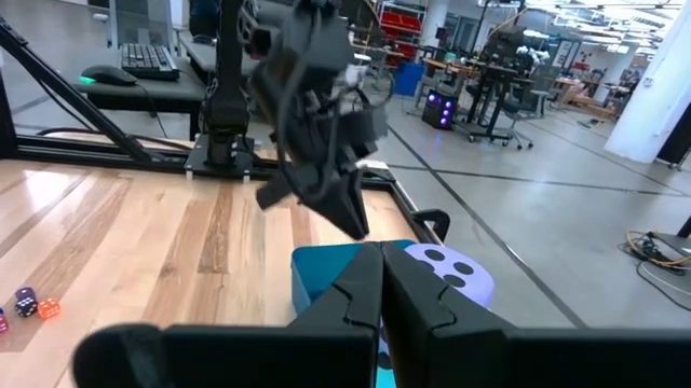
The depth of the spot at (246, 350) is 0.04m.
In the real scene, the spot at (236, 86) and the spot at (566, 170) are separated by 4.69m, point to point.
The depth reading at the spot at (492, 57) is 4.30m.
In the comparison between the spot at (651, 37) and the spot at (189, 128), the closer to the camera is the spot at (189, 128).
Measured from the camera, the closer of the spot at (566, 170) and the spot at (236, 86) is the spot at (236, 86).
